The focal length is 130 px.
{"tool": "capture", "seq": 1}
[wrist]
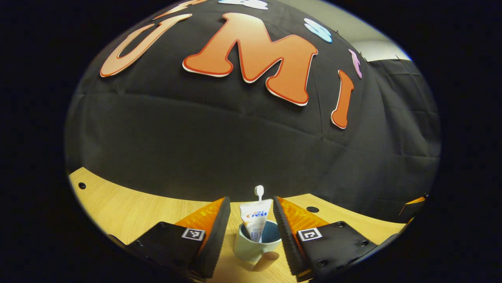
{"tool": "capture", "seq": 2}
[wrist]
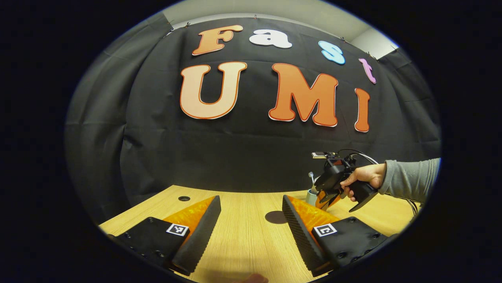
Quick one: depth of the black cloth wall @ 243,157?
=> approx. 54.6 cm
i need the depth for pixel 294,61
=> approx. 49.1 cm
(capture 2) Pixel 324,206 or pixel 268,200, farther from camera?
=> pixel 268,200
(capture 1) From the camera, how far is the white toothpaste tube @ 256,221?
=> approx. 14.1 cm
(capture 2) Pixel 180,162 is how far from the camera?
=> approx. 54.0 cm
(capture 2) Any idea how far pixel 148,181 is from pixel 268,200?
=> approx. 62.2 cm
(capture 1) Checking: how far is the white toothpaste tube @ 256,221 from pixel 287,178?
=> approx. 30.7 cm
